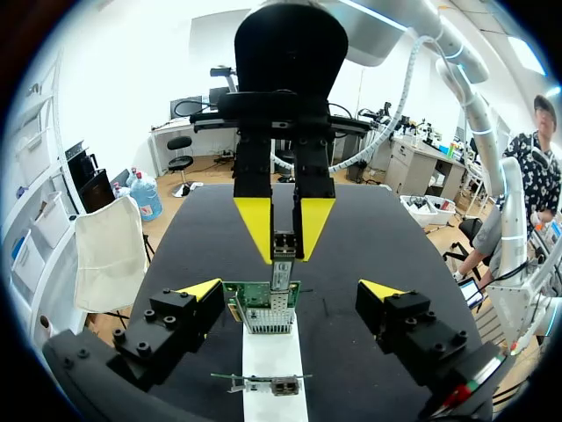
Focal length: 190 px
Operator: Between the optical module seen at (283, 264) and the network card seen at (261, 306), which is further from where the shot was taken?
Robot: The network card is farther.
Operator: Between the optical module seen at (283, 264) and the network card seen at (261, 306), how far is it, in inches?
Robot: Roughly 2.9 inches in a straight line.
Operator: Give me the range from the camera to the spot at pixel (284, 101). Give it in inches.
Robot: 4.5 inches from the camera.
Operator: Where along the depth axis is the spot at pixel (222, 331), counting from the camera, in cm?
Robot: 22.5 centimeters.
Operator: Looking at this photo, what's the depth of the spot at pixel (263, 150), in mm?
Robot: Depth: 122 millimeters.
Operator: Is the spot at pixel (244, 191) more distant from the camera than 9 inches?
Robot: no
